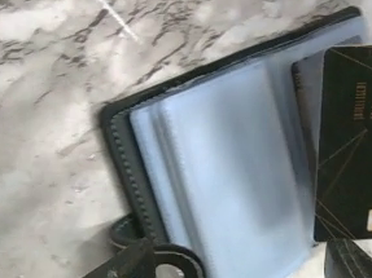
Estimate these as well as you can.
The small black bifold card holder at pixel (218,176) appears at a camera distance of 22.5 cm.
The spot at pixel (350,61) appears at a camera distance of 19.7 cm.
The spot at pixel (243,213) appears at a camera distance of 23.2 cm.
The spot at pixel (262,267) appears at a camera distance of 24.0 cm.
